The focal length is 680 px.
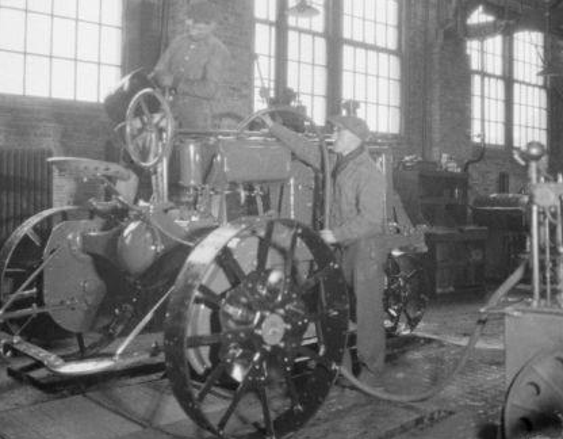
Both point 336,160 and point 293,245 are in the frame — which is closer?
point 293,245

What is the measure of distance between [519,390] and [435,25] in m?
10.6

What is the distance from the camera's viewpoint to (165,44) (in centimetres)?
837

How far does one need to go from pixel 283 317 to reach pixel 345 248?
128 cm

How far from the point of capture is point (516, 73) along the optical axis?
1471 centimetres

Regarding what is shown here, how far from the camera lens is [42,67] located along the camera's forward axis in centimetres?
780

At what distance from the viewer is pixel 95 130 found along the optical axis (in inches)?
320

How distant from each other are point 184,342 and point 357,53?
30.8ft

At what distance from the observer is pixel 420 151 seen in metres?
12.6

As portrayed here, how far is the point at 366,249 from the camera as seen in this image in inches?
184

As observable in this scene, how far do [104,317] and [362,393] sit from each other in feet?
6.21

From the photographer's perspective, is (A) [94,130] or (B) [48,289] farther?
(A) [94,130]

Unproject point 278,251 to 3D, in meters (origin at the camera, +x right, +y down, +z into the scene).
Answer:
(-0.02, 0.18, 3.83)

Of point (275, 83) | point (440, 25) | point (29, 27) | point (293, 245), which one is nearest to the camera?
point (293, 245)

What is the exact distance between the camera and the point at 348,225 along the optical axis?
4.54 m

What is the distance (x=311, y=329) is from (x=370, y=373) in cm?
53

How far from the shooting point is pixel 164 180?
4.36 m

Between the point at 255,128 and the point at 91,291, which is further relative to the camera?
the point at 255,128

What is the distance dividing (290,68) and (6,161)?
4.84 m

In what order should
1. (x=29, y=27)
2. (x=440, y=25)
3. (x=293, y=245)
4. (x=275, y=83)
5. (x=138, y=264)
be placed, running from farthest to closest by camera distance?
(x=440, y=25) → (x=275, y=83) → (x=29, y=27) → (x=138, y=264) → (x=293, y=245)

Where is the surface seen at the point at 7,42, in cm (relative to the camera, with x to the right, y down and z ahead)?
(-313, -201, 752)

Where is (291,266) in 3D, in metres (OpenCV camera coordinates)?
(0.05, 0.25, 3.67)

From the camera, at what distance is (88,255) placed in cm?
489
